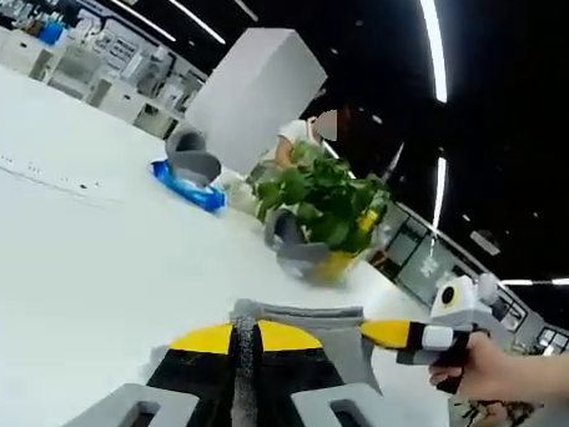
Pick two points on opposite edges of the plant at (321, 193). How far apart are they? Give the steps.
Real size ≈ 19.6 cm
Edge pixels: (304, 232), (338, 159)
Size in the image = √((338 - 304)² + (232 - 159)²) = 81 px
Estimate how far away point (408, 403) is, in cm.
25.9
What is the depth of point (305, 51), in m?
3.253
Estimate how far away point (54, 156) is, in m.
0.300
